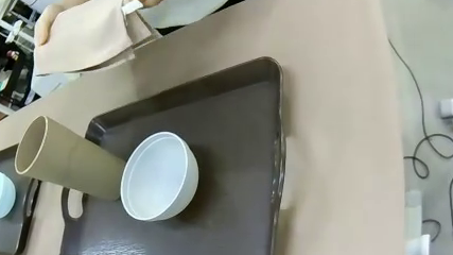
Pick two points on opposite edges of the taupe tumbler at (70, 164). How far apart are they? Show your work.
Actual size: about 7.2 cm
Opposite edges: (64, 186), (79, 136)
Size in pixels = sqrt((79 - 64)^2 + (186 - 136)^2) = 52 px
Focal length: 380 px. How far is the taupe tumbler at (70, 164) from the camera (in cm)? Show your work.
Distance from the camera = focal length * actual size / size in pixels = 380 * 7.2 / 52 = 52.6 cm
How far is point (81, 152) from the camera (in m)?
0.517
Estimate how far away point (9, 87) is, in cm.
301.7
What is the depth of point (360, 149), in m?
0.359
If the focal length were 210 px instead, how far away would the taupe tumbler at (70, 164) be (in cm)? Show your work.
Distance from the camera = focal length * actual size / size in pixels = 210 * 7.2 / 52 = 29.1 cm
